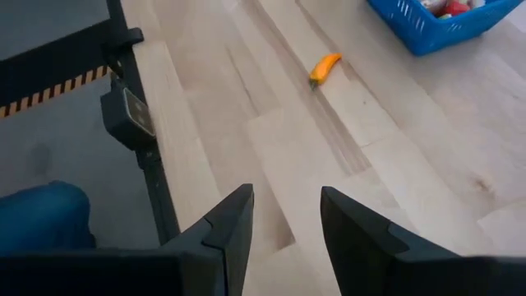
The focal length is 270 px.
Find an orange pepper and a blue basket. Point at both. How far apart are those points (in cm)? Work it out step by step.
Orange pepper: at (320, 72), depth ~ 28.9 cm
Blue basket: at (428, 33), depth ~ 26.9 cm
Difference in the image plane ~ 11.2 cm
Depth difference = 28.9 - 26.9 = 2.0 cm
Straight-line distance = sqrt(difference in the image plane**2 + depth difference**2) = sqrt(11.2**2 + 2.0**2) = 11.4 cm
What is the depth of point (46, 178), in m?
1.26
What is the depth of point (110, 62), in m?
0.36
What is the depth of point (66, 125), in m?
1.38
